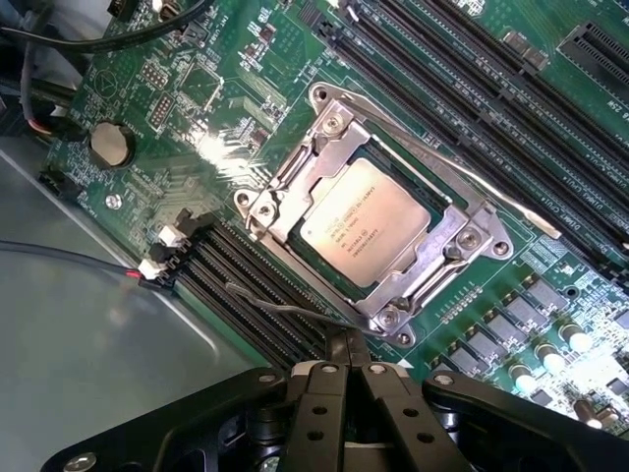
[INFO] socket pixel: (470, 242)
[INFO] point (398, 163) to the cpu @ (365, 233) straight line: 3 cm
